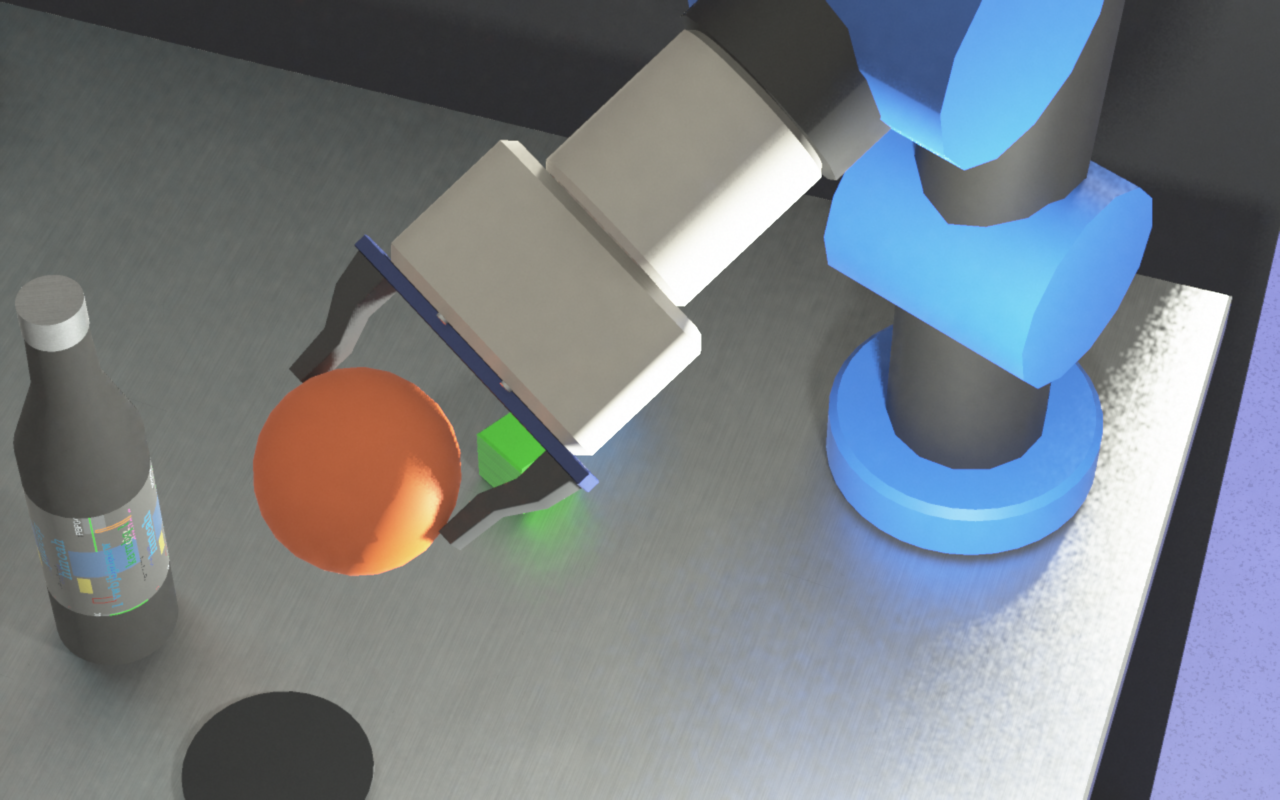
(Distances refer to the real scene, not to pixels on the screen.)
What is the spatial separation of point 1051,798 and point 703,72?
513 mm

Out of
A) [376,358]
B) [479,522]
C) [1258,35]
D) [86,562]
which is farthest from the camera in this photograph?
[1258,35]

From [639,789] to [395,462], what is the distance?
429mm

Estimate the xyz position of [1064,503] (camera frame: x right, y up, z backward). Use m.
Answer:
(0.212, -0.052, -1.543)

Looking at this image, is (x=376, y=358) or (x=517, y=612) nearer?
(x=517, y=612)

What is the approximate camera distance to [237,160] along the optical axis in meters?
1.73

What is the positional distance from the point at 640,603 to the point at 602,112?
479 millimetres

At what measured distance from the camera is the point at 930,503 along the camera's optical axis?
5.009ft

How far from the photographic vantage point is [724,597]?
1533 mm

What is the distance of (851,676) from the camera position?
1.50 metres

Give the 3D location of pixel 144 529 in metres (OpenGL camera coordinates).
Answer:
(-0.232, -0.061, -1.448)

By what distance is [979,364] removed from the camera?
4.857 feet

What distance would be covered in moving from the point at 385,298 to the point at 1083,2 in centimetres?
27.4

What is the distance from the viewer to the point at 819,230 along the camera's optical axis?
1696 mm

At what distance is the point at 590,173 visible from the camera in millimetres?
1079

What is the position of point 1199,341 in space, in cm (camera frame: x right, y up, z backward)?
(29.7, 3.1, -164.3)

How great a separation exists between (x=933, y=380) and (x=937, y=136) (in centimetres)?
43.6

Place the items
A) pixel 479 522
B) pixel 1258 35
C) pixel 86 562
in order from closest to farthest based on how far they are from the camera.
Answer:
pixel 479 522 < pixel 86 562 < pixel 1258 35

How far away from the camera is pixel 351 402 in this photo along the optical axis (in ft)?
3.53

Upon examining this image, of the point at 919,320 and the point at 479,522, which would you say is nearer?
the point at 479,522

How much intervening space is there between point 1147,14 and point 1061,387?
0.30 meters

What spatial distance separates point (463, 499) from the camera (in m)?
1.57
